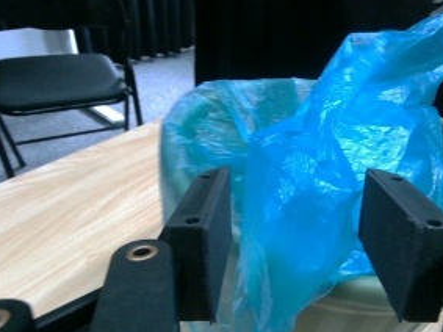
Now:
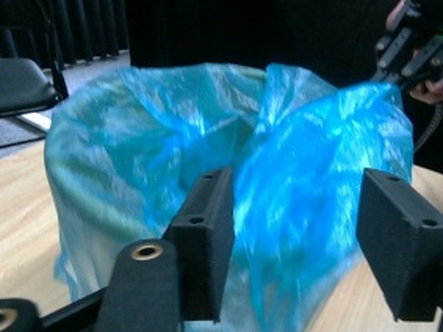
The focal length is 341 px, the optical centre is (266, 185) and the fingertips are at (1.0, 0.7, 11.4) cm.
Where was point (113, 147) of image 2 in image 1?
[209, 160]
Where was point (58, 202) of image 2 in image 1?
[168, 199]
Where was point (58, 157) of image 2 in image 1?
[174, 166]
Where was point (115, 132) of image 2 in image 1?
[209, 145]
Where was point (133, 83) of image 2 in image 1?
[226, 97]
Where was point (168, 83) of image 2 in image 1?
[257, 98]
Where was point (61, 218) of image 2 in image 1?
[167, 209]
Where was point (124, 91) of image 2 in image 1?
[218, 104]
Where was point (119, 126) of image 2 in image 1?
[213, 138]
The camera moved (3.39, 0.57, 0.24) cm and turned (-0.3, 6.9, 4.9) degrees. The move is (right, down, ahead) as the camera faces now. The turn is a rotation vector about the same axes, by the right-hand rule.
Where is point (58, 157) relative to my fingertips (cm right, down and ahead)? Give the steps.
Match in image 1: (174, 166)
Lens distortion: small
Corrected for the turn = (174, 166) rotated by (0.3, -6.9, -4.9) degrees = (127, 173)
Parallax in x = 127 - 58 = 69 px
Pixels from centre = 127 - 266 = -139 px
Depth = (focal length · move right - pixels from centre · move ahead) / parallax = (341 · 3.39 - (-139) · 0.24) / 69 = (1155.99 - (-33.36)) / 69 = 1189.35 / 69 = 17.2 cm
Right of the camera = (x - centre x) · depth / focal length = (58 - 266) · 17.2 / 341 = -10.5 cm
Down from the camera = (y - centre y) · depth / focal length = (157 - 185) · 17.2 / 341 = -1.4 cm
Offset = (right, down, depth) - fingertips = (-10.5, -1.4, 17.2) - (1.0, 0.7, 11.4) = (-11.5, -2.1, 5.8) cm
Between the fingers? no
